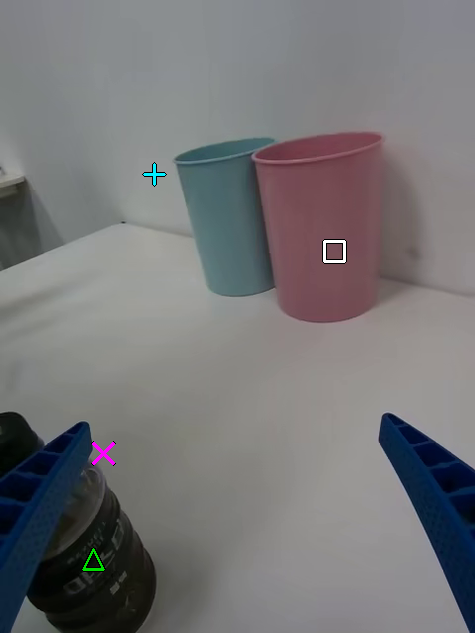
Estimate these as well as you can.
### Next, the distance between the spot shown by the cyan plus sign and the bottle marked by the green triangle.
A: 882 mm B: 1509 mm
A

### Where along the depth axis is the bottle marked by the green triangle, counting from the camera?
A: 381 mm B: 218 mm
B

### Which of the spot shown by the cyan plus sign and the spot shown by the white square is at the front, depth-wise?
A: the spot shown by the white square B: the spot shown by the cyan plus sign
A

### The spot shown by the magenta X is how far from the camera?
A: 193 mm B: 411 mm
B

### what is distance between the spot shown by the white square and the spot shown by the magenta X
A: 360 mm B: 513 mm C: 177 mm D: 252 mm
A

